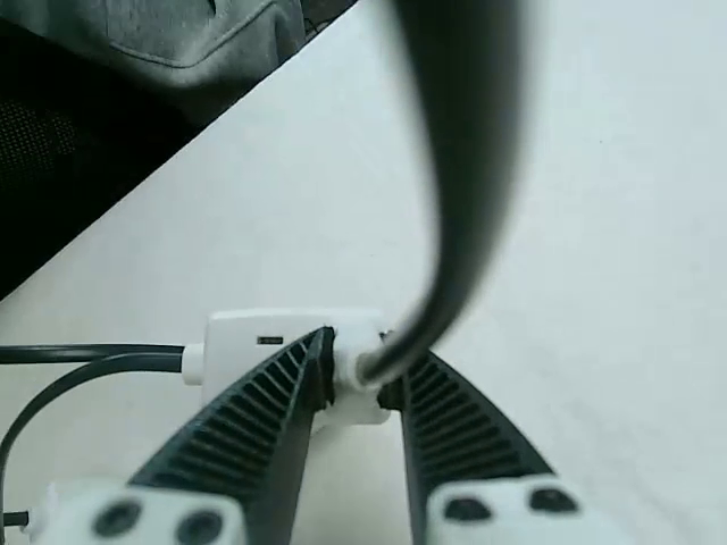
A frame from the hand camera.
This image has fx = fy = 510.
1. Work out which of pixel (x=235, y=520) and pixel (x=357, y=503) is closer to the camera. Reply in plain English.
Measured from the camera, the closer of pixel (x=235, y=520) and pixel (x=357, y=503) is pixel (x=235, y=520).
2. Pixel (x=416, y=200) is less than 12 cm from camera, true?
Nope
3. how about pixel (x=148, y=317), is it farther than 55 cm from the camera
Nope
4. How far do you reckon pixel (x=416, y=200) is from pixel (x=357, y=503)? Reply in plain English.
The direct distance between pixel (x=416, y=200) and pixel (x=357, y=503) works out to 14 cm.
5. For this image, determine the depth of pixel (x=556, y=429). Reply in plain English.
The depth of pixel (x=556, y=429) is 19 cm.
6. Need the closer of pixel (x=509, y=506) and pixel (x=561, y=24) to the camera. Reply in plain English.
Between pixel (x=509, y=506) and pixel (x=561, y=24), the one closer to the camera is pixel (x=509, y=506).
